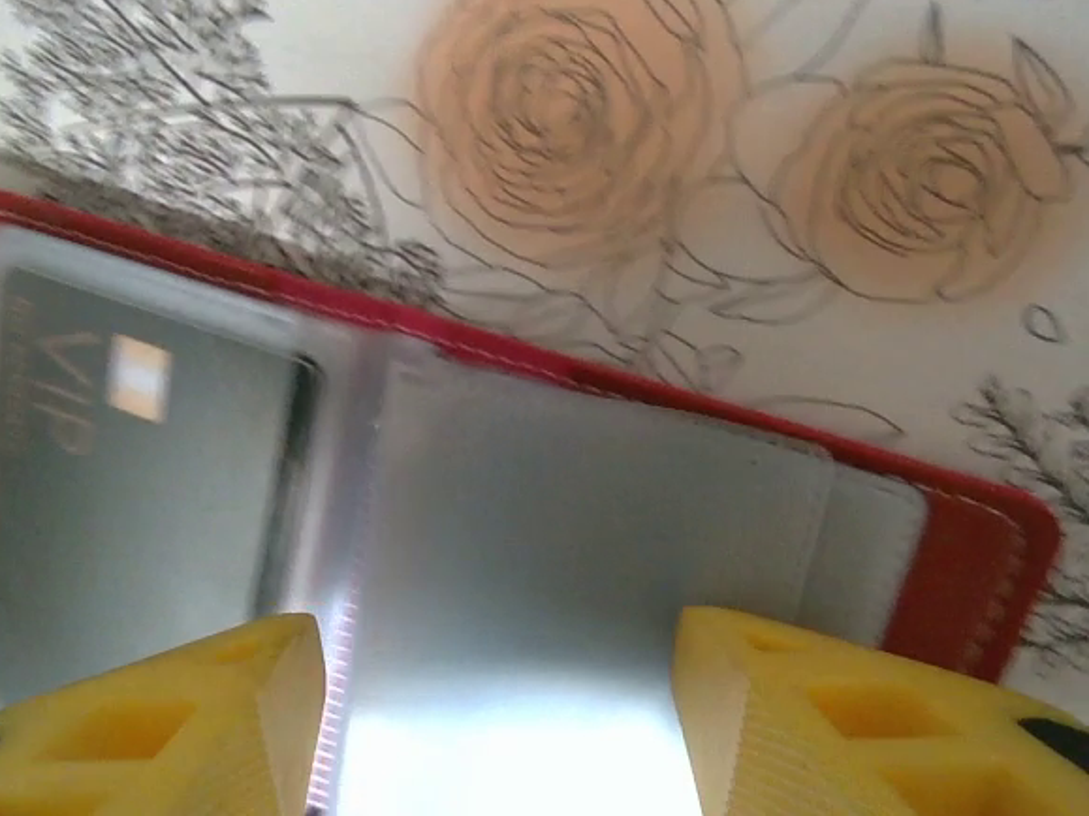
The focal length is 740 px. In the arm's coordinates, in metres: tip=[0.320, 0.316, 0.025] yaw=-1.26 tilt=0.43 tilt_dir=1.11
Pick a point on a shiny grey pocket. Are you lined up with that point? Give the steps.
Shiny grey pocket: at (582, 516)
Where the gripper would land: (515, 621)
Error right in the picture: about 0.008 m
Error up in the picture: about 0.016 m
Picture right, in the arm's axes = (cos(yaw), sin(yaw)) = (cos(-1.26), sin(-1.26)) = (0.306, -0.952)
Picture up, in the arm's axes = (-sin(yaw), cos(yaw)) = (0.952, 0.306)
Move = error right * picture right + error up * picture up = 0.008 * (0.306, -0.952) + 0.016 * (0.952, 0.306) = (0.018, -0.003) m
Target = tip + move = (0.320, 0.316) + (0.018, -0.003) = (0.338, 0.313) m
Distance to move = sqrt(0.018^2 + (-0.003)^2) = 0.018 m
Lined up (within 0.02 m)? 0.018 < 0.02, so yes
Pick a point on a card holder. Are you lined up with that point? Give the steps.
Card holder: at (986, 572)
Where the gripper would land: (515, 621)
Error right in the picture: about 0.056 m
Error up in the picture: about 0.011 m
Picture right, in the arm's axes = (cos(yaw), sin(yaw)) = (cos(-1.26), sin(-1.26)) = (0.306, -0.952)
Picture up, in the arm's axes = (-sin(yaw), cos(yaw)) = (0.952, 0.306)
Move = error right * picture right + error up * picture up = 0.056 * (0.306, -0.952) + 0.011 * (0.952, 0.306) = (0.028, -0.050) m
Target = tip + move = (0.320, 0.316) + (0.028, -0.050) = (0.348, 0.266) m
Distance to move = sqrt(0.028^2 + (-0.050)^2) = 0.057 m
Lined up (within 0.02 m)? 0.057 >= 0.02, so no
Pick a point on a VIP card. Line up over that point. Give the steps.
VIP card: at (130, 478)
Where the gripper would land: (515, 621)
Error right in the picture: about -0.059 m
Error up in the picture: about 0.017 m
Picture right, in the arm's axes = (cos(yaw), sin(yaw)) = (cos(-1.26), sin(-1.26)) = (0.306, -0.952)
Picture up, in the arm's axes = (-sin(yaw), cos(yaw)) = (0.952, 0.306)
Move = error right * picture right + error up * picture up = -0.059 * (0.306, -0.952) + 0.017 * (0.952, 0.306) = (-0.002, 0.061) m
Target = tip + move = (0.320, 0.316) + (-0.002, 0.061) = (0.318, 0.377) m
Distance to move = sqrt((-0.002)^2 + 0.061^2) = 0.061 m
Lined up before the move (within 0.02 m)? 0.061 >= 0.02, so no
